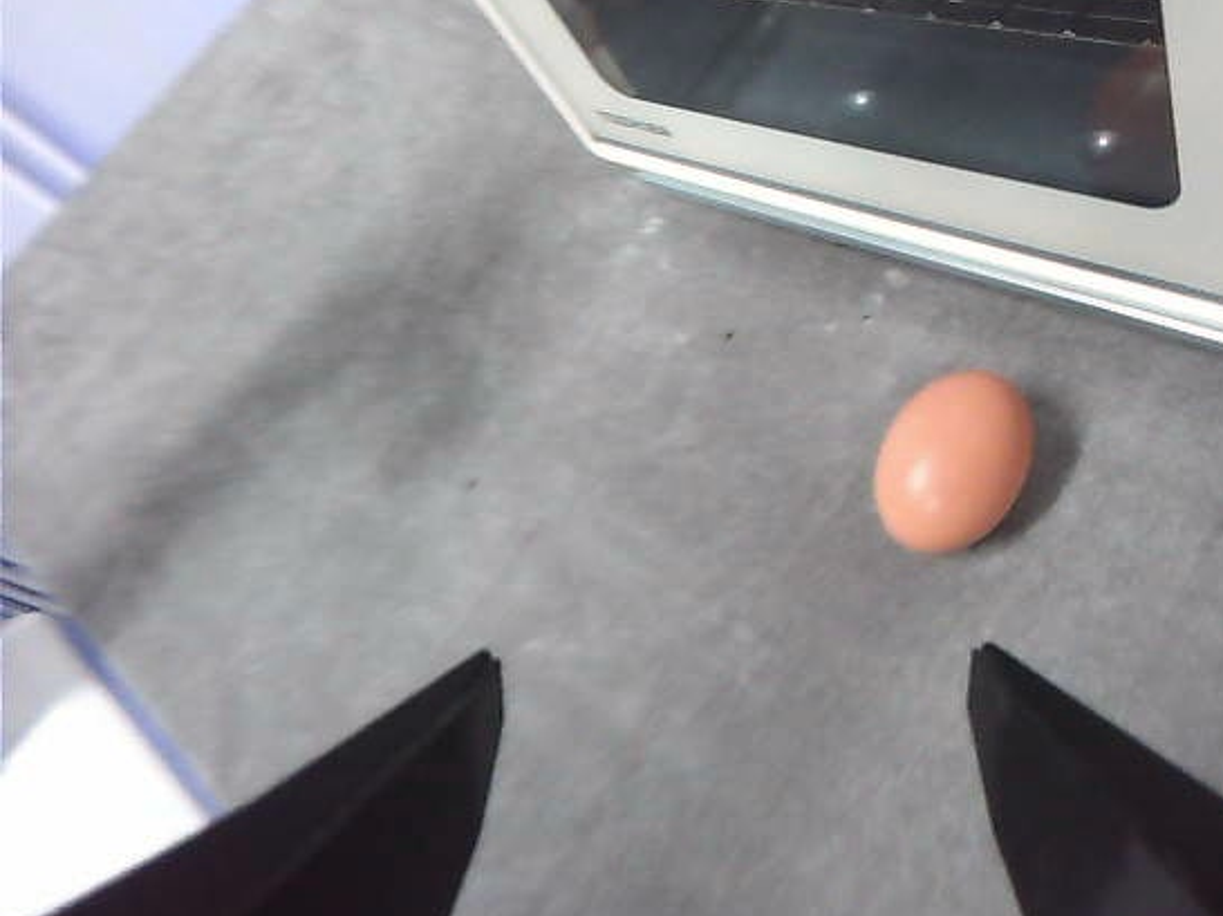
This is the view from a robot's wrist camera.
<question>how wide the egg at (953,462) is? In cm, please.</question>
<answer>~4.3 centimetres.</answer>
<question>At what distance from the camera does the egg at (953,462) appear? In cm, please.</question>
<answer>~29.2 centimetres.</answer>
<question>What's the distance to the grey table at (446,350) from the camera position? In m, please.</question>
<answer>~0.462 metres.</answer>
